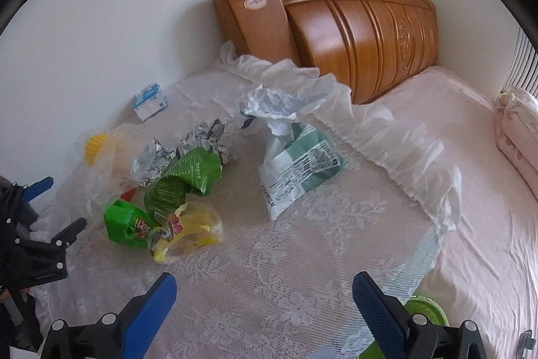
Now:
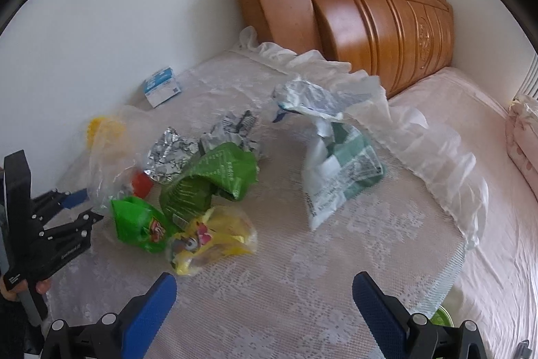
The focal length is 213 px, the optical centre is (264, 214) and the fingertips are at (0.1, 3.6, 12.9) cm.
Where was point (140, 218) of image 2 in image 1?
[126, 219]
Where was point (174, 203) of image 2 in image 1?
[155, 202]
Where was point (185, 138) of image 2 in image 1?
[167, 147]
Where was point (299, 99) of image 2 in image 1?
[258, 105]
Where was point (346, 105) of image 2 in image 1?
[302, 106]
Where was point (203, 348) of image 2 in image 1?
[179, 330]
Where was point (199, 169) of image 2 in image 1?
[173, 170]
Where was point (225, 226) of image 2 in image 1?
[197, 219]
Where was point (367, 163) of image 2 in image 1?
[322, 156]
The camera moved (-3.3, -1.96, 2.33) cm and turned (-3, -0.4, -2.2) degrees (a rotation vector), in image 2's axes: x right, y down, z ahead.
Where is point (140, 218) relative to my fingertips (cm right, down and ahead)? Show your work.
Match in image 1: (126, 219)
Lens distortion: too large to triangulate
Estimated depth ≈ 17.1 cm
Right of the camera ≈ -11.3 cm
Down from the camera ≈ 0.4 cm
Offset = (right, down, depth) − fingertips = (-11.3, 0.4, 17.1) − (0.1, 3.6, 12.9) = (-11.4, -3.2, 4.2) cm
Between the fingers? no
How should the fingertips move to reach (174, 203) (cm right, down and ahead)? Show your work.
Match in image 1: (155, 202)
Lens distortion: too large to triangulate
Estimated depth ≈ 19.8 cm
Right of the camera ≈ -8.9 cm
Down from the camera ≈ -1.1 cm
Offset = (right, down, depth) − fingertips = (-8.9, -1.1, 19.8) − (0.1, 3.6, 12.9) = (-9.0, -4.7, 6.9) cm
Between the fingers? no
